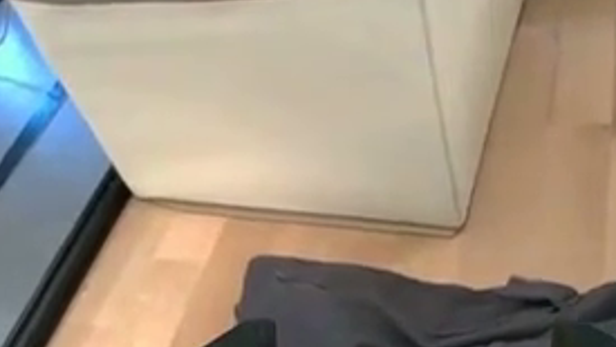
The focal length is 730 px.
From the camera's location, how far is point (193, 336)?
506 mm

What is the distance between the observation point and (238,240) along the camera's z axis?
563 millimetres

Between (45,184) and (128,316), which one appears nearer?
(128,316)

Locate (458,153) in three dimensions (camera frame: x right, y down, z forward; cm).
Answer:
(9.7, -1.3, 46.8)

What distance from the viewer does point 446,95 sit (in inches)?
17.05

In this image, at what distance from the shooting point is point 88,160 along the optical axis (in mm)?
2193

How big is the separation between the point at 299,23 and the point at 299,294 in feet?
0.52

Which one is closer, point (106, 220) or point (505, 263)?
point (505, 263)

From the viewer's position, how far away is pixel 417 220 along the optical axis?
1.713ft

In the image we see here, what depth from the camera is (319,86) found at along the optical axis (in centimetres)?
44.9

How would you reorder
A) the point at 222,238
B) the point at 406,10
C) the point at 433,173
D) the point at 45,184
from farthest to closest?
the point at 45,184 → the point at 222,238 → the point at 433,173 → the point at 406,10

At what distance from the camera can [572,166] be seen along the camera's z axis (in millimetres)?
532

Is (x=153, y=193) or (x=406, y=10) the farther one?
(x=153, y=193)

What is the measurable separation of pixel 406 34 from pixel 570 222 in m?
0.19

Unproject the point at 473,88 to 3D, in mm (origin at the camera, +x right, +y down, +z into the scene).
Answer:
(112, -57, 490)

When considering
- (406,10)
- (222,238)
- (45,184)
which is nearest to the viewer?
(406,10)

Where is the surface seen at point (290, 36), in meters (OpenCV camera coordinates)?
(-0.010, -0.078, 0.425)

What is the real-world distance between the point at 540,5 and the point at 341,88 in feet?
1.07

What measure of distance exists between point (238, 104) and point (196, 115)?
0.128 ft

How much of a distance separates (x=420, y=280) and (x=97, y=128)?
27.6cm

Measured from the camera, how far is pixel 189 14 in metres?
0.44

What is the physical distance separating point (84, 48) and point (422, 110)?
22.6 centimetres

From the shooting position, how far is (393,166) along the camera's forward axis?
486 mm
